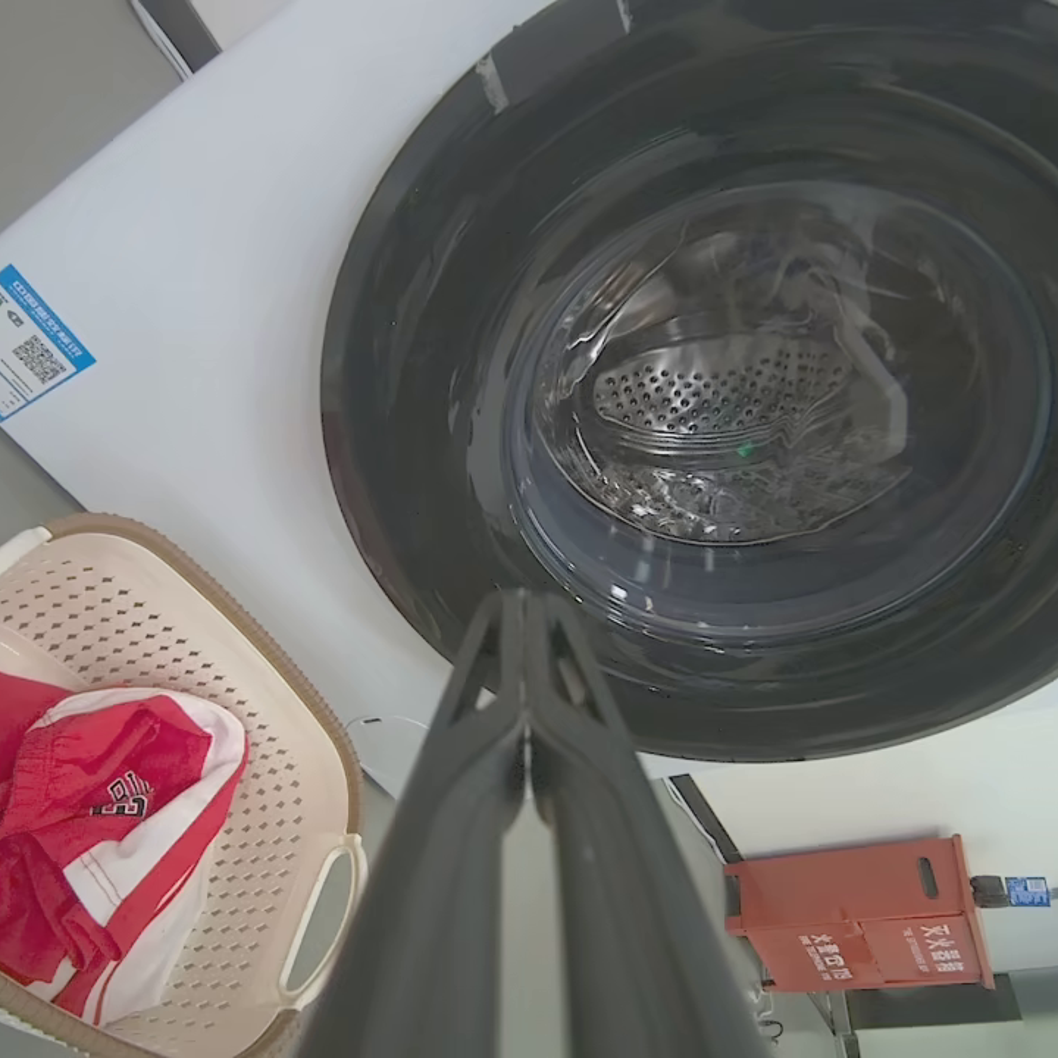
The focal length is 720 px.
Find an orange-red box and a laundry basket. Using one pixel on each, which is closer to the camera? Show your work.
Orange-red box: pixel (853, 916), depth ≈ 127.7 cm
Laundry basket: pixel (88, 592), depth ≈ 43.2 cm
Comparison: 43.2 < 127.7
Answer: laundry basket
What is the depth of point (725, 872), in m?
1.437
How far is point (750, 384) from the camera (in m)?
0.430
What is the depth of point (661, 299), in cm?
38.8
